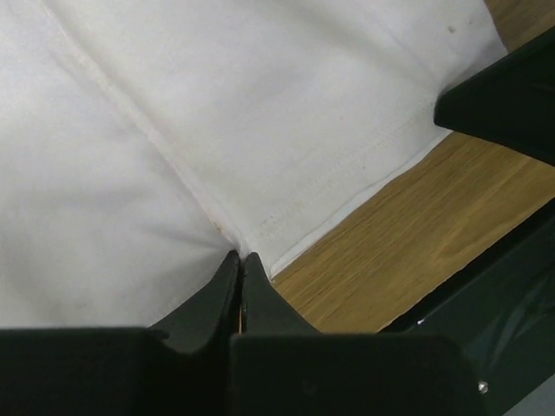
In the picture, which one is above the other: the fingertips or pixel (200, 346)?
the fingertips
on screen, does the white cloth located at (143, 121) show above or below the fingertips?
above
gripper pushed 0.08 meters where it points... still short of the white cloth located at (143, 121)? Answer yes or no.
no
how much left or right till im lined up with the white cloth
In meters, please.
left: 0.034 meters
